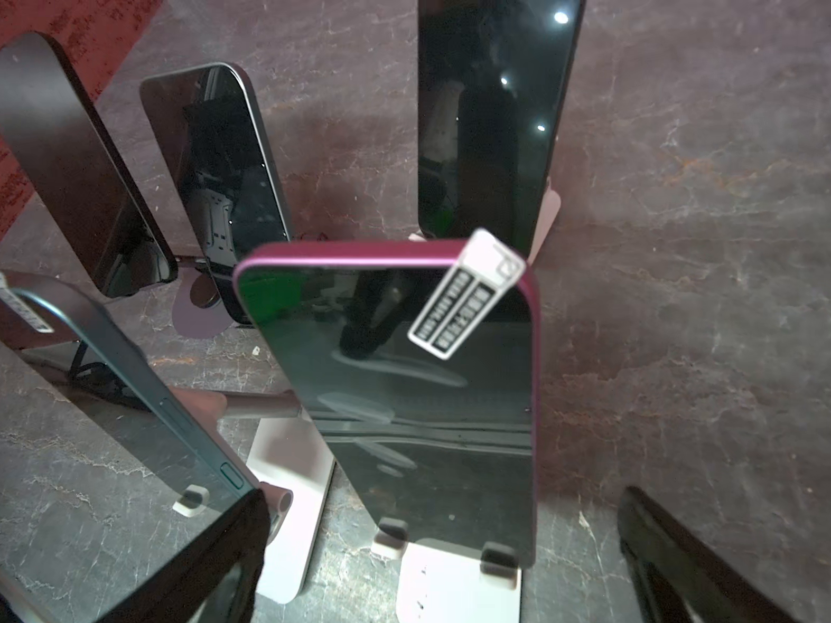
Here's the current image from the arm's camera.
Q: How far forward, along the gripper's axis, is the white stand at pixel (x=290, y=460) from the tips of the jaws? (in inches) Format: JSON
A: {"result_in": 4.4}
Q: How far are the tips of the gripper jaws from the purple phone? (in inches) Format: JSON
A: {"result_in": 0.9}
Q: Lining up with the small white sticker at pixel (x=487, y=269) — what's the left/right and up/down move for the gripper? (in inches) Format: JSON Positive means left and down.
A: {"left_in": -0.3, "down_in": -2.6}
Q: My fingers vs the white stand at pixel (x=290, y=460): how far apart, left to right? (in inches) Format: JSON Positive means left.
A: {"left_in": 4.0}
